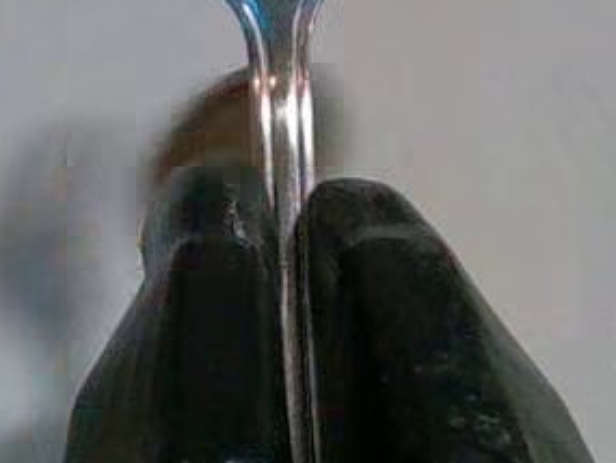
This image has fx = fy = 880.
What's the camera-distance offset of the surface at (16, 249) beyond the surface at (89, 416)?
83 mm.
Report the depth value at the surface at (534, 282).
Approximately 146 mm.
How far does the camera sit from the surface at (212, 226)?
That's 83 mm.
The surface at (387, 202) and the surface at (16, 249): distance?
approx 84 mm
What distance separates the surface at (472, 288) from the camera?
The depth is 76 mm.
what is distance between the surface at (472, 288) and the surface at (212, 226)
Straight line: 24 mm.
